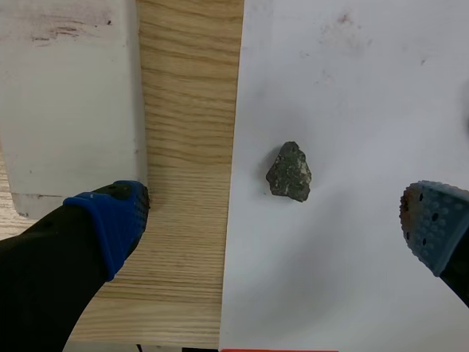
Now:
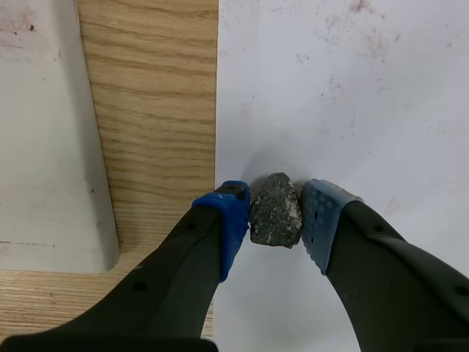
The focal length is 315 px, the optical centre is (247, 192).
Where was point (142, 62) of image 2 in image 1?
[183, 53]
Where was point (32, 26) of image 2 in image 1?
[109, 21]
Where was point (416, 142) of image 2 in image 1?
[386, 120]
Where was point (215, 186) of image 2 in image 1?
[232, 153]
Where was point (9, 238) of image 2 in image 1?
[62, 193]
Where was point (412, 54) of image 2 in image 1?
[381, 54]
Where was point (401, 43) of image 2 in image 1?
[373, 46]
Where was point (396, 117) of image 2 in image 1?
[370, 100]
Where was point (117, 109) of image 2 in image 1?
[159, 89]
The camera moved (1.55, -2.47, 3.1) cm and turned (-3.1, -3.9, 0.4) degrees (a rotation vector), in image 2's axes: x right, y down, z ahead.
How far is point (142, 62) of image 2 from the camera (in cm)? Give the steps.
Same point in image 1: (183, 53)
Lens distortion: small
With the camera's turn undone = (183, 53) rotated by (3.1, 3.9, -0.4) degrees = (203, 34)
Parallax in x = 203 - 142 = 61 px
Pixels from centre = 203 - 247 = -44 px
Depth = (focal length * move right - pixels from centre * move ahead) / parallax = (315 * 1.55 - (-44) * 3.1) / 61 = (488.25 - (-136.4)) / 61 = 624.65 / 61 = 10.2 cm
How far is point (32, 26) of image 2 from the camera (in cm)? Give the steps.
Same point in image 1: (109, 21)
Lens distortion: small
With the camera's turn undone = (109, 21) rotated by (3.1, 3.9, -0.4) degrees = (129, 4)
Parallax in x = 129 - 32 = 97 px
Pixels from centre = 129 - 247 = -118 px
Depth = (focal length * move right - pixels from centre * move ahead) / parallax = (315 * 1.55 - (-118) * 3.1) / 97 = (488.25 - (-365.8)) / 97 = 854.05 / 97 = 8.8 cm
